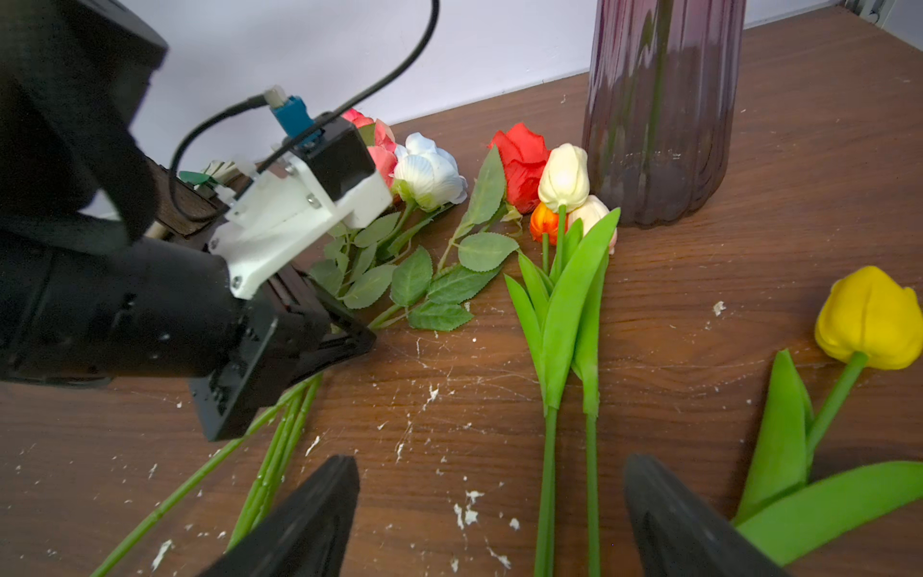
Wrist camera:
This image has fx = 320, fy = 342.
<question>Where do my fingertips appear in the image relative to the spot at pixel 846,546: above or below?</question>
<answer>above</answer>
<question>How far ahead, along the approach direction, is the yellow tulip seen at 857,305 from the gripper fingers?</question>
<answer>~7.5 centimeters</answer>
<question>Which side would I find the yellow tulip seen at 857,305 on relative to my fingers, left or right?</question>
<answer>right</answer>
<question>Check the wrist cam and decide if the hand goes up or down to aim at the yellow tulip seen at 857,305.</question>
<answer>up</answer>
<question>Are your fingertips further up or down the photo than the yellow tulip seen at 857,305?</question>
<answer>down</answer>
